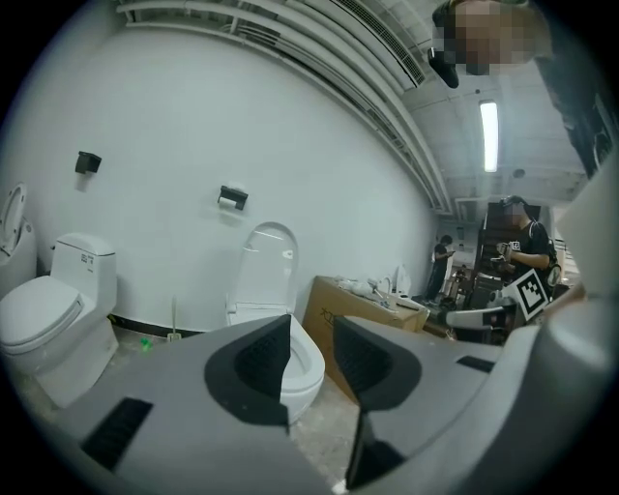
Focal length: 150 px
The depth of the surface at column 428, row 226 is 296 centimetres.
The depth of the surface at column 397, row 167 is 190 centimetres.
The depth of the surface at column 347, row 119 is 129 centimetres.
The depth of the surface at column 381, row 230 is 178 centimetres.
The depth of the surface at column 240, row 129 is 81 centimetres.
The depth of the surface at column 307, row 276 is 125 centimetres.
